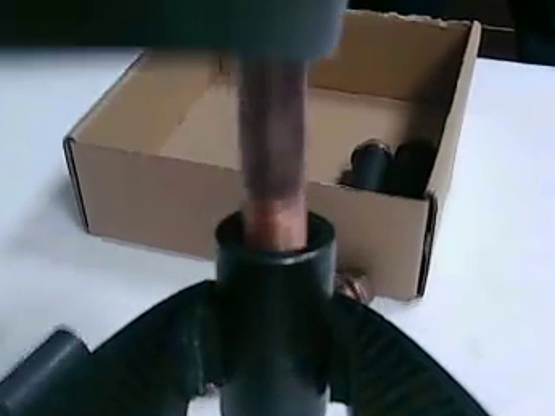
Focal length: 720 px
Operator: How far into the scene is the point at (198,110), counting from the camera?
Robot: Approximately 40.1 cm.
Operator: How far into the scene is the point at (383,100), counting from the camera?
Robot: Approximately 40.5 cm.
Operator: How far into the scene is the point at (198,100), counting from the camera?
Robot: Approximately 40.8 cm.
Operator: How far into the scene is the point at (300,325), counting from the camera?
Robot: Approximately 11.7 cm.
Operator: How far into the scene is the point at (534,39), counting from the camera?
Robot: Approximately 108.3 cm.
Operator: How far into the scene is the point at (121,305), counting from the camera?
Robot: Approximately 28.6 cm.
